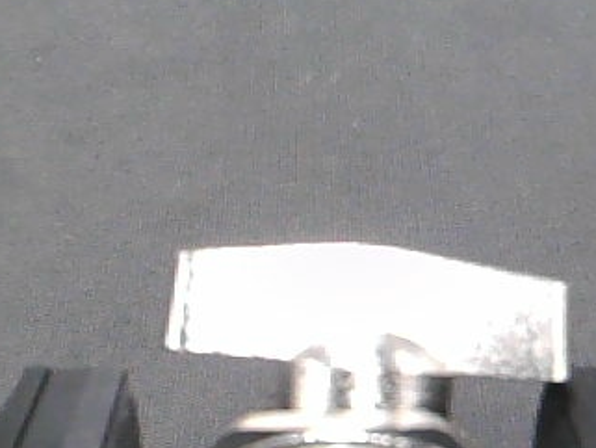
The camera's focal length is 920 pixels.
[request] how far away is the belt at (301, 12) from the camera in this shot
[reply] The depth is 63.0 cm.
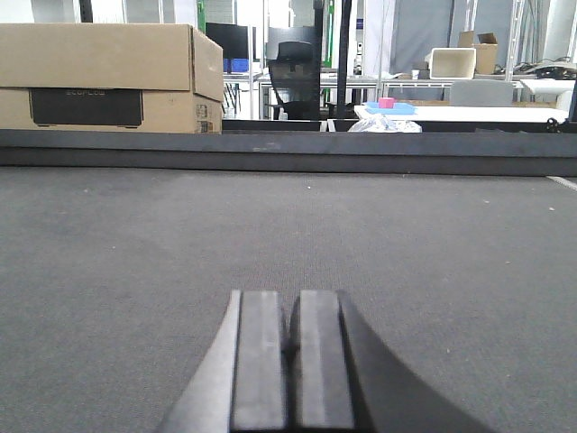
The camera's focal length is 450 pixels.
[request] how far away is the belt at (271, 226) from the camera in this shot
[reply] The depth is 63.0 cm.
